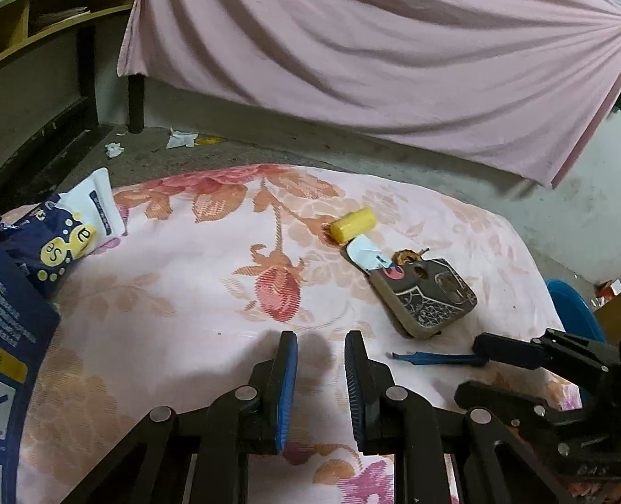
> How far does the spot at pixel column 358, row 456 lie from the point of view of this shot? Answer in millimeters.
92 mm
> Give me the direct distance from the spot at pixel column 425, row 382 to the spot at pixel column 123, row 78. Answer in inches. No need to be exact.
50 in
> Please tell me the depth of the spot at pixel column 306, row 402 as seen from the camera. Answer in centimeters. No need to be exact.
10 cm
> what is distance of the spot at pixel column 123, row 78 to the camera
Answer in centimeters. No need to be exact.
76 cm
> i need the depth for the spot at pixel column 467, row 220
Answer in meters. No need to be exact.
0.23 m
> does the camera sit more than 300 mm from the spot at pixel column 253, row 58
yep
